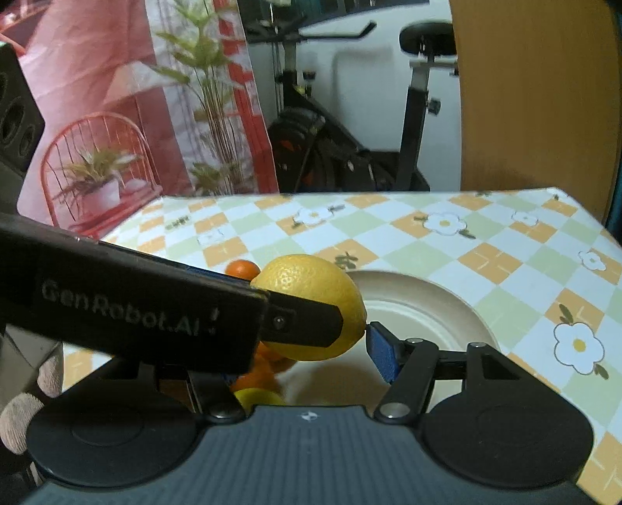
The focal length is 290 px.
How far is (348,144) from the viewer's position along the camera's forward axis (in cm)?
102.4

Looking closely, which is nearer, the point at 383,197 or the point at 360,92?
the point at 383,197

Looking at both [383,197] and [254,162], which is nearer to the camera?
[383,197]

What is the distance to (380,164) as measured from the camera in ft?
3.335

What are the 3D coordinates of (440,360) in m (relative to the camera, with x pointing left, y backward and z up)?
(-0.043, -0.085, -0.035)

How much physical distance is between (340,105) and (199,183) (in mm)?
778

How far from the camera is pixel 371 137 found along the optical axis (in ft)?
4.124

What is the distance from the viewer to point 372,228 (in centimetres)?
35.7

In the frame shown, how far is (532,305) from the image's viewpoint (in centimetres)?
19.9

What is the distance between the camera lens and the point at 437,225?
0.337 m

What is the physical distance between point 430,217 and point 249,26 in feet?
3.730

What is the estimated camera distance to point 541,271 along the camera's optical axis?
9.00 inches

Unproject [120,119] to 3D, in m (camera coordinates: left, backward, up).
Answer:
(0.630, -0.738, 0.454)

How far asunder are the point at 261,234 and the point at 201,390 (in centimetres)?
34.0

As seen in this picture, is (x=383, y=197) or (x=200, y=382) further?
(x=383, y=197)

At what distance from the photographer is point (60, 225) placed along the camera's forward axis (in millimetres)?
692

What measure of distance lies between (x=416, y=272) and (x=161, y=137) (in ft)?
3.191

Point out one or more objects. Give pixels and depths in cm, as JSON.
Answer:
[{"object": "lemon", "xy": [307, 279], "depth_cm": 12.5}, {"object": "plate", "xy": [427, 310], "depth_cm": 20.9}]
